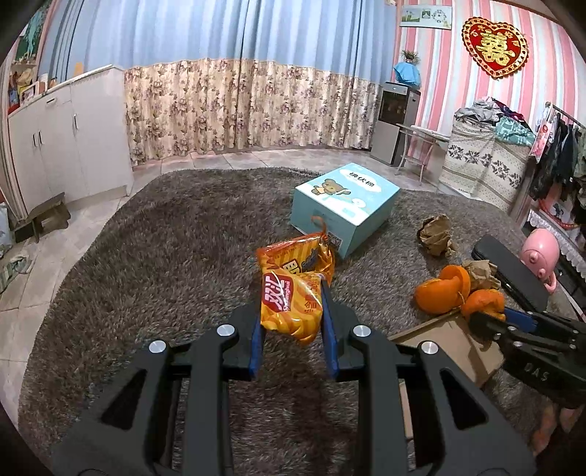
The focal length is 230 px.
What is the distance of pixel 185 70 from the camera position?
1405mm

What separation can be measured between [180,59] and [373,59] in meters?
2.145

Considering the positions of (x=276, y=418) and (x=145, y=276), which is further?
(x=145, y=276)

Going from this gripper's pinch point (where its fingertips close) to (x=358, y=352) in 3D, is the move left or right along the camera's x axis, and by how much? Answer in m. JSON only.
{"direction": "right", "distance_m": 0.023}

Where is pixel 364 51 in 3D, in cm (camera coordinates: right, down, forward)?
(84.4, -212.8, 191.7)

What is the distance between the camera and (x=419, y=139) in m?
2.081

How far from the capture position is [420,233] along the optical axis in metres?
0.227

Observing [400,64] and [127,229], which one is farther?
[400,64]

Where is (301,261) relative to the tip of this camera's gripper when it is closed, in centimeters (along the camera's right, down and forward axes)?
(0.7, -1.4, 3.5)

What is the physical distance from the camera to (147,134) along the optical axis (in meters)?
1.570

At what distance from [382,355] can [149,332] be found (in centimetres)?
14.0

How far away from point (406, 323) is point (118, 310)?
0.219 meters

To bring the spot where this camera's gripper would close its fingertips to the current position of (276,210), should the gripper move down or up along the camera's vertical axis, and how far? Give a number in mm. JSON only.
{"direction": "up", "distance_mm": 60}

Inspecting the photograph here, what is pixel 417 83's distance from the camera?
1933mm

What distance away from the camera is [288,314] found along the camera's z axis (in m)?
0.086

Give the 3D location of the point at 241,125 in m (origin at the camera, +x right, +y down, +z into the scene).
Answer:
(-0.498, -1.036, 1.970)

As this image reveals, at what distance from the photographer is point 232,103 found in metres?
1.796

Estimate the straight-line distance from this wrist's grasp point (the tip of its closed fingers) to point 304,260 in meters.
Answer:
0.041

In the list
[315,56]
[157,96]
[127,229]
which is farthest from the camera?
[315,56]

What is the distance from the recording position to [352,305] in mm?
162

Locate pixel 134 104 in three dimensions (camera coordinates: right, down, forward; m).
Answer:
(-1.342, -1.089, 1.326)

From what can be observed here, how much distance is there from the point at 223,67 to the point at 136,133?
95.8 cm

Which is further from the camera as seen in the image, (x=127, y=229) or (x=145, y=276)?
(x=127, y=229)

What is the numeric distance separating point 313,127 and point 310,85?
494 mm

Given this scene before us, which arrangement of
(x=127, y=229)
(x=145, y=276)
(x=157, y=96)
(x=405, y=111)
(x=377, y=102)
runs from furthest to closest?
(x=377, y=102)
(x=405, y=111)
(x=157, y=96)
(x=127, y=229)
(x=145, y=276)

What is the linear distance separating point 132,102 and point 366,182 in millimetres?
2076

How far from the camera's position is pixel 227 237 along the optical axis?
0.207m
